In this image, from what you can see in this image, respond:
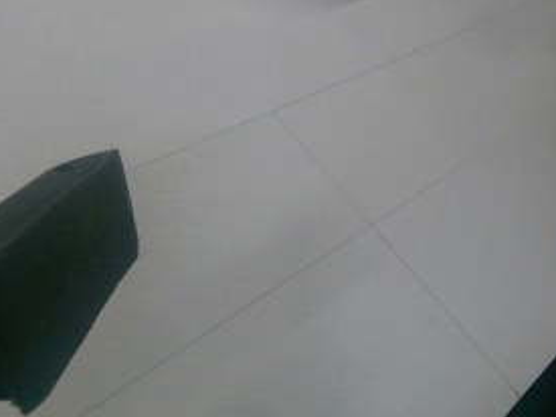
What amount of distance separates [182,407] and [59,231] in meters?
0.14

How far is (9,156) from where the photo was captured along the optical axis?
0.757 ft

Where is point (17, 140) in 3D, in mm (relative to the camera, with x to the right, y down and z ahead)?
(-132, -35, 237)

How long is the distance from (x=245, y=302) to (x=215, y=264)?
0.078 feet

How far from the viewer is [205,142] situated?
25.0 cm

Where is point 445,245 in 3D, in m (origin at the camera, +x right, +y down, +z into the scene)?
(0.092, 0.020, 0.232)

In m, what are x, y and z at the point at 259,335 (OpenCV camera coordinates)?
(-0.008, 0.056, 0.197)

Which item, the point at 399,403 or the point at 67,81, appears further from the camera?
the point at 67,81

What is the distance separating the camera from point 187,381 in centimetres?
18.5

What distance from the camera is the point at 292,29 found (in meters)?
0.31

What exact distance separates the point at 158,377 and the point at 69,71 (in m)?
0.18

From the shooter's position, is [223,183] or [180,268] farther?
[223,183]

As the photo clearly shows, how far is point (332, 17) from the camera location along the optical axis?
0.33 m

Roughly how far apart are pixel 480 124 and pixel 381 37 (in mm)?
99

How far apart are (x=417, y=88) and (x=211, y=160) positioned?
0.15m

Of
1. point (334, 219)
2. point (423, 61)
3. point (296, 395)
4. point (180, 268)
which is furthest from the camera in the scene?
point (423, 61)

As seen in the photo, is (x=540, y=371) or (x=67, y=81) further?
(x=67, y=81)

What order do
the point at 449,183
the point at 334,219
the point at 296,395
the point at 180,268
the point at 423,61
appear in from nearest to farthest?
the point at 296,395 → the point at 180,268 → the point at 334,219 → the point at 449,183 → the point at 423,61

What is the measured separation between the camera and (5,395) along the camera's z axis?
0.06 meters

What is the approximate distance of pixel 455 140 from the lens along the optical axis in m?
0.27

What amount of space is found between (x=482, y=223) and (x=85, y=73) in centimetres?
24.5

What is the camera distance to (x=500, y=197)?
0.835 feet

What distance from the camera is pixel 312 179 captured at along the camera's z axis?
24.5 cm
